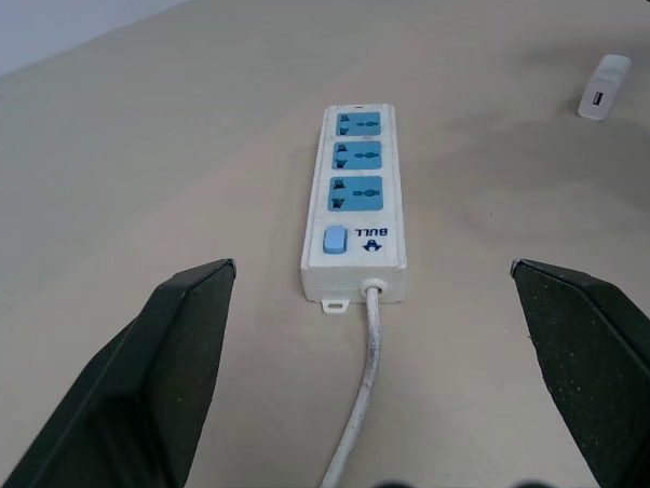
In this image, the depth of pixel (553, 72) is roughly 40.7 centimeters.
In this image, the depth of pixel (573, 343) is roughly 7.8 centimeters.
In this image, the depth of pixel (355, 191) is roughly 25.4 centimeters.
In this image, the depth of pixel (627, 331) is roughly 6.6 centimeters.
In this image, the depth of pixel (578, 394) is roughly 7.7 centimeters.
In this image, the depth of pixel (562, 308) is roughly 8.1 centimeters.
